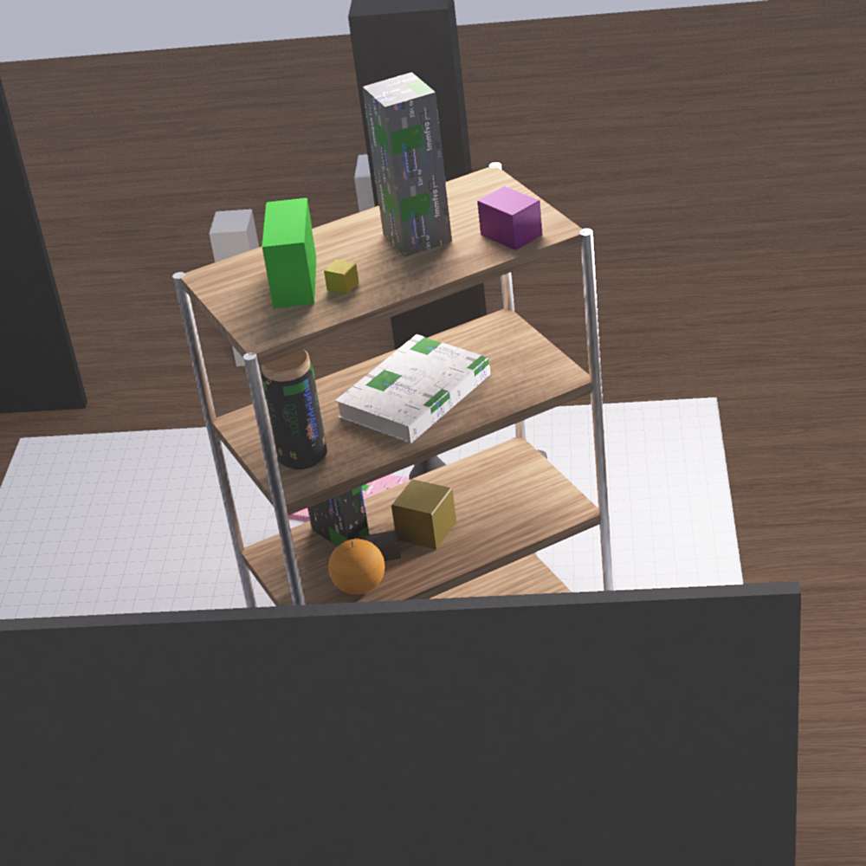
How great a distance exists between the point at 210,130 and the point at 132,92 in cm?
52.4

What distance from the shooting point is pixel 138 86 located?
22.183ft

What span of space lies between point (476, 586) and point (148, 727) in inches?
29.62

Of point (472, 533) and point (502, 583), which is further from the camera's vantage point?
point (502, 583)

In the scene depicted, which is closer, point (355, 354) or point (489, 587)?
point (489, 587)

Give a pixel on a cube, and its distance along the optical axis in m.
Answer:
(341, 276), 2.135 m

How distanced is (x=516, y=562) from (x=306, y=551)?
0.419m

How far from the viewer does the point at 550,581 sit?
2712mm

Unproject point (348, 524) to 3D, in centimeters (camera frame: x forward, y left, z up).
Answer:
(242.8, 11.6, -12.6)

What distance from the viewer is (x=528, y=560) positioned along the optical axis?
2.757 meters

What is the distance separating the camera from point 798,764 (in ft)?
11.904

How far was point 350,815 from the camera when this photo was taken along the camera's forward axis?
2171 millimetres

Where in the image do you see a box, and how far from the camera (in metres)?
(289,253), 2.096 metres

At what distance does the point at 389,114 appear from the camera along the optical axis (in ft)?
6.875

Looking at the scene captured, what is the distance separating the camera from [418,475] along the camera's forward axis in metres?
2.756

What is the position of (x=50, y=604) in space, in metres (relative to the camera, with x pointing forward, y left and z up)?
(2.823, 0.613, -0.274)

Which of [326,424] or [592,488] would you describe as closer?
[326,424]

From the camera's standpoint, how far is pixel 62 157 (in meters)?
6.325

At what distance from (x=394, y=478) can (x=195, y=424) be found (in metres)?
1.979
